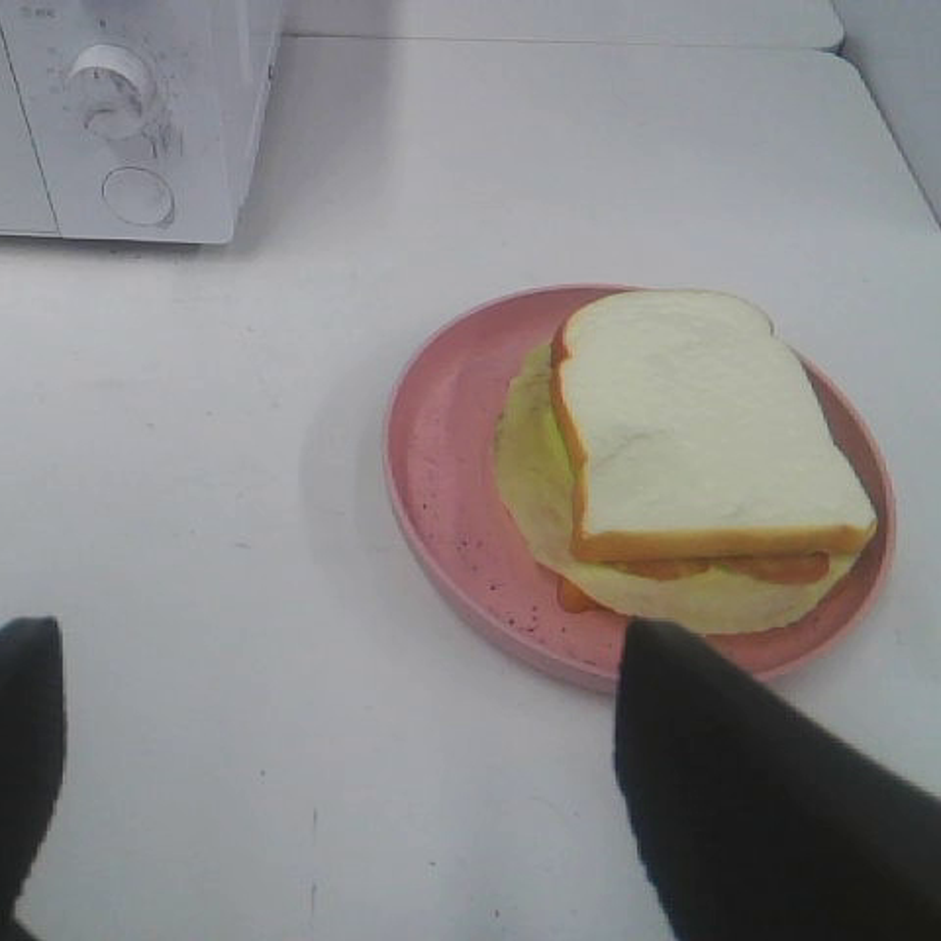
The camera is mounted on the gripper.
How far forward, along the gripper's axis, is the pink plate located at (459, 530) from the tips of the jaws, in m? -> 0.275 meters
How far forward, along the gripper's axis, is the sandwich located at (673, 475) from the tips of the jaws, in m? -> 0.241 meters
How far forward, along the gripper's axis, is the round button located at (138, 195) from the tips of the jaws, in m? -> 0.409 meters
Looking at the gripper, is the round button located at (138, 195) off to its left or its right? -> left
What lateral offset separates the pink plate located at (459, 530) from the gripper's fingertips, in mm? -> right: 55 millimeters
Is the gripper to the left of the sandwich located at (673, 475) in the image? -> yes
